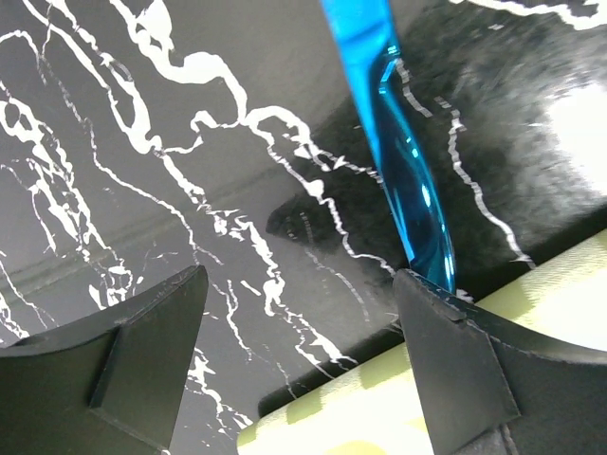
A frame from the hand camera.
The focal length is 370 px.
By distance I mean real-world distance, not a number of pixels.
The vector from the spot at pixel x=474, y=41 to the spot at pixel x=494, y=113 has a length of 2.4 cm.
The z-distance from the camera to the spot at pixel x=494, y=113 is 12.2 cm.
The distance between the lens and the spot at pixel x=306, y=181 is 15.5 cm.
Ranking the spot at pixel x=474, y=41 and the spot at pixel x=257, y=89 by depth, the farther comes out as the spot at pixel x=257, y=89.
The spot at pixel x=171, y=174 appears at a camera distance of 18.0 cm.
